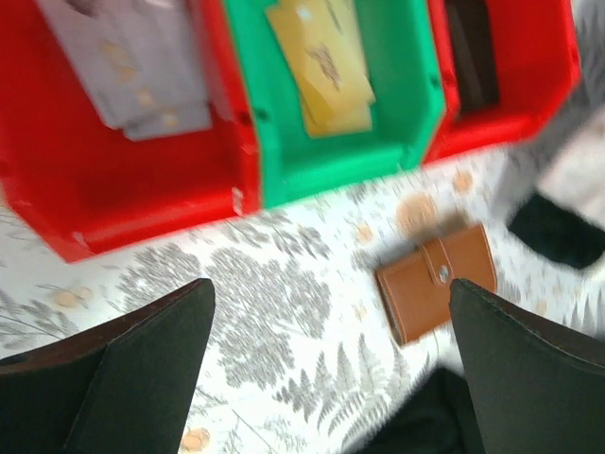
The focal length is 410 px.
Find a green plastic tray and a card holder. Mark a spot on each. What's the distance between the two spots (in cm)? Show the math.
Green plastic tray: at (311, 165), depth ≈ 26.6 cm
Card holder: at (453, 257), depth ≈ 34.1 cm
Gap across the image ≈ 13.1 cm
Depth gap = 34.1 − 26.6 = 7.5 cm
Distance = √(gap across the image² + depth gap²) = √(13.1² + 7.5²) = 15.1 cm
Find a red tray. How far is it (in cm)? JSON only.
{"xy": [105, 191], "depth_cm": 26.1}
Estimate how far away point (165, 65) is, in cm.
26.0
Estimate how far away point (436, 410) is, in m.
0.356
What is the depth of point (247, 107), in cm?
21.4
